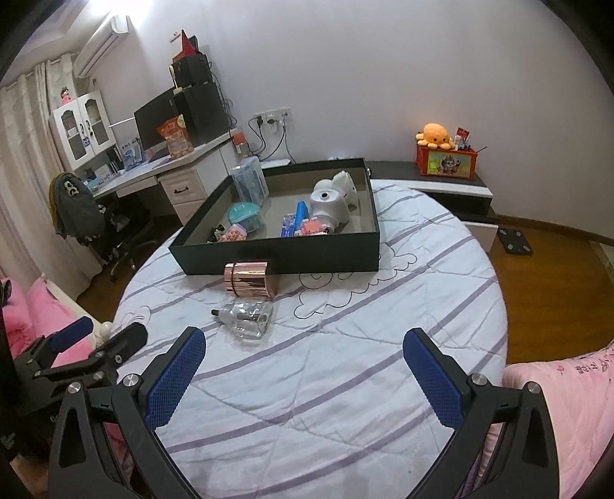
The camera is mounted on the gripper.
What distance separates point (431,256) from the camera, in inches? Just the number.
10.2

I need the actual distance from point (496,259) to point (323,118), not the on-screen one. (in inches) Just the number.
51.8

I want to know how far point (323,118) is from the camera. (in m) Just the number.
1.200

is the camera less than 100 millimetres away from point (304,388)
nope

